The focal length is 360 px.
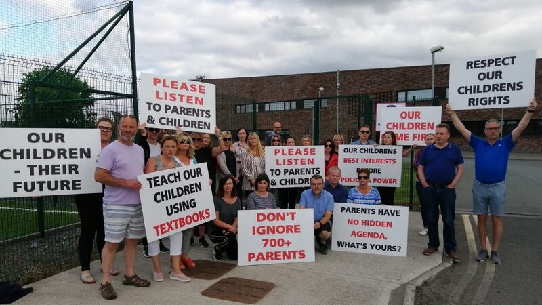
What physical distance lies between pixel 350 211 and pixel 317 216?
0.54 meters

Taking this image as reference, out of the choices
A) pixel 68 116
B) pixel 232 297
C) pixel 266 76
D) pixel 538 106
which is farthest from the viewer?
pixel 266 76

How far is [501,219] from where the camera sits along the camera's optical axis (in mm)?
5469

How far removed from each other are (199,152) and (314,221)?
2241 millimetres

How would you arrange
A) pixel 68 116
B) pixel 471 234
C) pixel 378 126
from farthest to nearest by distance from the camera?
pixel 378 126 → pixel 471 234 → pixel 68 116

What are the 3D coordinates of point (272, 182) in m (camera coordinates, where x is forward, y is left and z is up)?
(6.49, -0.03, -0.54)

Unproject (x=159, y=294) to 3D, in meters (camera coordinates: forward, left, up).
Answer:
(4.04, 1.25, -1.59)

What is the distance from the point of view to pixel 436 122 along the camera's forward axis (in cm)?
759

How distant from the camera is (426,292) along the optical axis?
4418mm

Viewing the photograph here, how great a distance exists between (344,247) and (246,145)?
2418mm

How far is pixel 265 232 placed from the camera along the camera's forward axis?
5.13m

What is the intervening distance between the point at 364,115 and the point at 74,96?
717cm

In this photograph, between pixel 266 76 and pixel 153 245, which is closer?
pixel 153 245

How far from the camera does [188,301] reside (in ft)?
12.7

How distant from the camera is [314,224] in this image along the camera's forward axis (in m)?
5.41

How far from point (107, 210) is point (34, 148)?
1.20 m

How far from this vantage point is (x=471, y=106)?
5691mm

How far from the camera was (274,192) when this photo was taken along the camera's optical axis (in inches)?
339

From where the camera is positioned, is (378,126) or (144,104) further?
(378,126)

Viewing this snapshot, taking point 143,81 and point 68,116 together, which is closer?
point 143,81

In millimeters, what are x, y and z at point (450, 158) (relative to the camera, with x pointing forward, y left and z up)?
(5336, -2652, -85)

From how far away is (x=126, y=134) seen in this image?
3.90 m

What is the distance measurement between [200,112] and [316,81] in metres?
31.6
